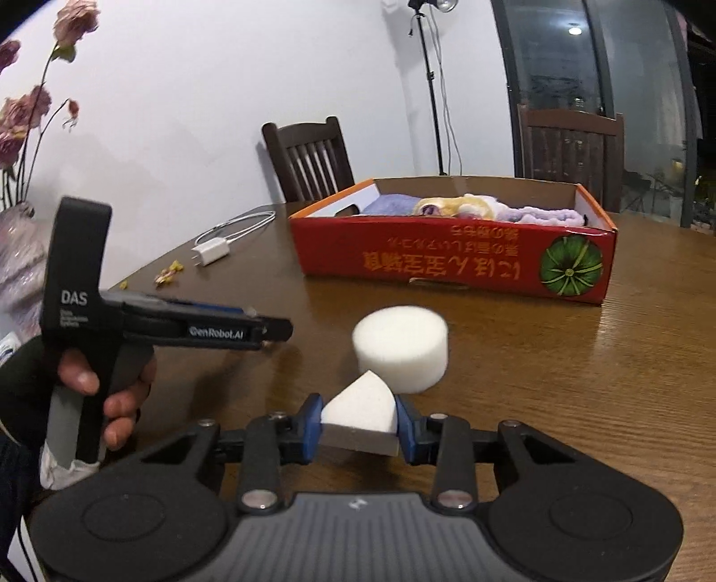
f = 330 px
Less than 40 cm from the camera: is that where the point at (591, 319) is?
Yes.

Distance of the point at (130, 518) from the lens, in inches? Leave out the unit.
1.6

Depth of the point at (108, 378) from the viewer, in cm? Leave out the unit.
14.9

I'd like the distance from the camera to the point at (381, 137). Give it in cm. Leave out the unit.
145.3

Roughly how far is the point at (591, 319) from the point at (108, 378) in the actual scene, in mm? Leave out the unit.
347

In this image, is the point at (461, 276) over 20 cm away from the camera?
Yes.

